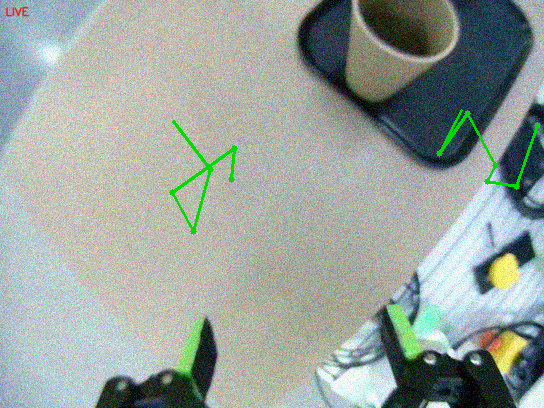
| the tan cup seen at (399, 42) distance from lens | 0.282 m |
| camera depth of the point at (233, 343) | 0.390 m |
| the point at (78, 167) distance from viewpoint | 0.396 m |
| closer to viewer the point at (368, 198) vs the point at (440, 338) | the point at (368, 198) |
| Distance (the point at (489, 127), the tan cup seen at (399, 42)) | 0.168 m |
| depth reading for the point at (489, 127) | 0.324 m |
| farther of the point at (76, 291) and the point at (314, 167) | the point at (76, 291) |
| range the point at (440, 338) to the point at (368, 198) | 0.322 m |
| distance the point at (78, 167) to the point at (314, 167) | 0.338 m |
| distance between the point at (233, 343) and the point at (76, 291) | 0.479 m |
